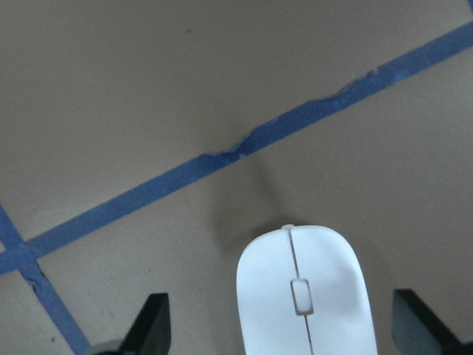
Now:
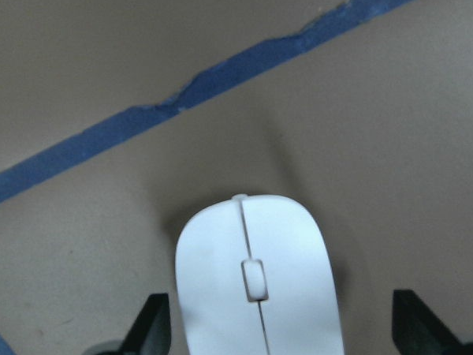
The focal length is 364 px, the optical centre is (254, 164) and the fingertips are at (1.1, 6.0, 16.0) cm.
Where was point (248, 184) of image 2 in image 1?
[294, 215]
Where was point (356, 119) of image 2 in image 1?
[385, 162]
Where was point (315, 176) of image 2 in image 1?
[351, 208]
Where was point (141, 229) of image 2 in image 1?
[206, 251]
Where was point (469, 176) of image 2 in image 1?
out of view
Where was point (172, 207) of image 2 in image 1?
[232, 233]
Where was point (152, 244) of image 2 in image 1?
[215, 265]
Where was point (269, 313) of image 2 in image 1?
[314, 325]
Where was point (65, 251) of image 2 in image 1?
[144, 269]
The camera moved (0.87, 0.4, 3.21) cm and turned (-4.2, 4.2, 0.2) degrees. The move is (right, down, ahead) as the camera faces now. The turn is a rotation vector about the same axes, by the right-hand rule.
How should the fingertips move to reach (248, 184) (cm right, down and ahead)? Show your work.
Match in image 1: (294, 215)
Lens distortion: small
Without the rotation = (294, 215) rotated by (4.2, -4.2, -0.2) degrees = (267, 188)
Parallax in x = 267 − 248 = 19 px
Pixels from centre = 267 − 254 = 13 px
Depth = (focal length × move right − pixels from centre × move ahead) / parallax = (364 × 0.87 − 13 × 3.21) / 19 = (316.68 − 41.73) / 19 = 274.95 / 19 = 14.5 cm
Right of the camera = (x − centre x) × depth / focal length = (248 − 254) × 14.5 / 364 = -0.2 cm
Down from the camera = (y − centre y) × depth / focal length = (184 − 164) × 14.5 / 364 = 0.8 cm
Offset = (right, down, depth) − fingertips = (-0.2, 0.8, 14.5) − (1.1, 6.0, 16.0) = (-1.3, -5.2, -1.5) cm
Would closing now pinch that exact spot? no
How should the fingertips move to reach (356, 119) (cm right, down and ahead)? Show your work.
Match in image 1: (385, 162)
Lens distortion: small
Without the rotation = (385, 162) rotated by (4.2, -4.2, -0.2) degrees = (356, 135)
Parallax in y = 135 − 119 = 16 px
Pixels from centre = 135 − 164 = -29 px
Depth = (focal length × move down − pixels from centre × move ahead) / parallax = (364 × 0.4 − (-29) × 3.21) / 16 = (145.6 − (-93.09)) / 16 = 238.69 / 16 = 14.9 cm
Right of the camera = (x − centre x) × depth / focal length = (356 − 254) × 14.9 / 364 = 4.2 cm
Down from the camera = (y − centre y) × depth / focal length = (119 − 164) × 14.9 / 364 = -1.8 cm
Offset = (right, down, depth) − fingertips = (4.2, -1.8, 14.9) − (1.1, 6.0, 16.0) = (3.1, -7.8, -1.1) cm
Would closing now pinch that exact spot? no
